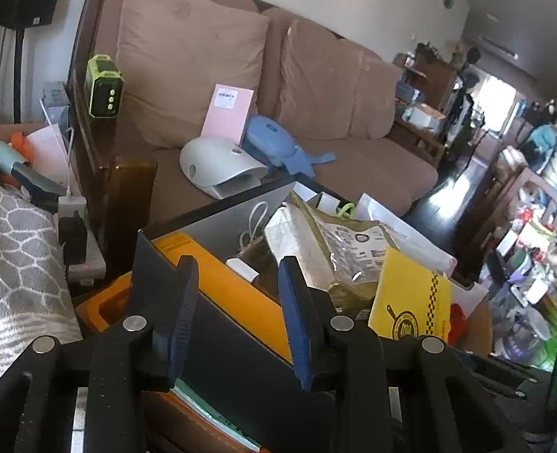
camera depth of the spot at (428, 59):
8 feet
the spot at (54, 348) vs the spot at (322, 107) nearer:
The spot at (54, 348)
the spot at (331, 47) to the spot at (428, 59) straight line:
6 feet
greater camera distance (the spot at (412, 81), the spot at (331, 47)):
The spot at (412, 81)
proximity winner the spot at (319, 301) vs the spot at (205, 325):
The spot at (319, 301)
